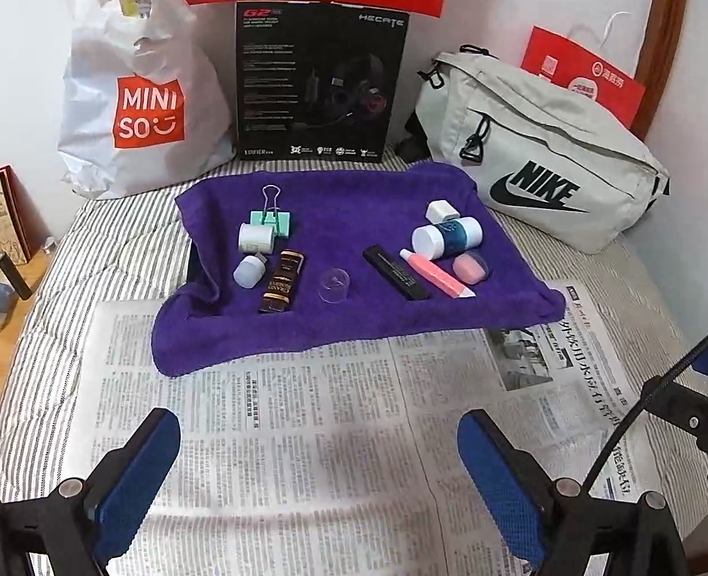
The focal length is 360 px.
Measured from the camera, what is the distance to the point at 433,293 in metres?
0.344

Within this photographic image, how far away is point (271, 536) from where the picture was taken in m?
0.179

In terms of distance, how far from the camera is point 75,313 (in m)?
0.271

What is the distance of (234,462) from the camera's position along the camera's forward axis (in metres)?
0.214

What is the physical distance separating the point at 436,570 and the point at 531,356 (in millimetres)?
216

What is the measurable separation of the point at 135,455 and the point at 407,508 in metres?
0.196

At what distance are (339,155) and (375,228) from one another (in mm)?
163

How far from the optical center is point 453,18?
0.418 m

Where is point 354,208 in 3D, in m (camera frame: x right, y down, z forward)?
(0.001, -0.095, 0.416)

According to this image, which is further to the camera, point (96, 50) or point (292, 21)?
point (292, 21)

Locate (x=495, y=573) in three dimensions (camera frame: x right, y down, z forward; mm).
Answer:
(108, 197, 178)

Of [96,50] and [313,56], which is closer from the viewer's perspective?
[96,50]

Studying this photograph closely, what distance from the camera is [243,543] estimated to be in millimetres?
172

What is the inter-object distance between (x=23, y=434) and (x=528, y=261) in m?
0.569

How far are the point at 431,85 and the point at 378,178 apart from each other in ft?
0.627

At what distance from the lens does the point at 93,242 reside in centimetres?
33.5

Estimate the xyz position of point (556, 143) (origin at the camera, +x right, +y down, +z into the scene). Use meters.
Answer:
(0.271, -0.193, 0.391)

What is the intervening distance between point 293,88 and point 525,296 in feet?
1.191

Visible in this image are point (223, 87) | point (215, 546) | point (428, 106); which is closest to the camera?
point (215, 546)

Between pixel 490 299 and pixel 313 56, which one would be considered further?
pixel 313 56

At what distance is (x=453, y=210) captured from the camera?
40.1 centimetres

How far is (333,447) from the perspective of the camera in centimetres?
23.5

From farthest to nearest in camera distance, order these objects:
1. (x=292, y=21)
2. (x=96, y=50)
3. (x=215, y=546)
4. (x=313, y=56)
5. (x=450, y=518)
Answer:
(x=313, y=56) → (x=292, y=21) → (x=96, y=50) → (x=450, y=518) → (x=215, y=546)
